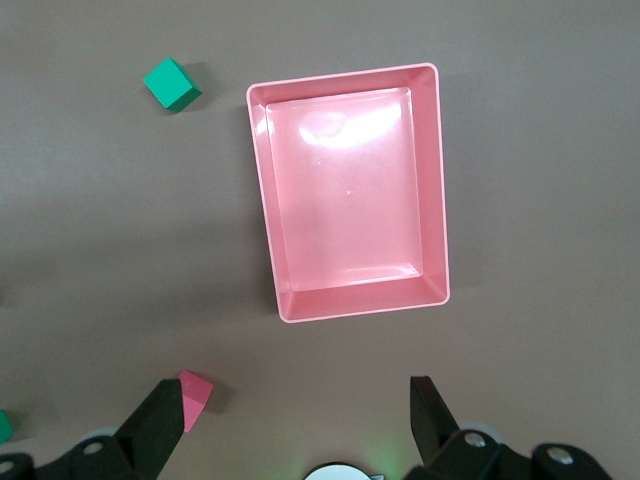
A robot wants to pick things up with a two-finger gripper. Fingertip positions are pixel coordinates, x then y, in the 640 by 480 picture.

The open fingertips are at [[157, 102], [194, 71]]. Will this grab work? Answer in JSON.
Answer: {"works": true}

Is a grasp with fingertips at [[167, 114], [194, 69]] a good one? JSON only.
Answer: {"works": true}

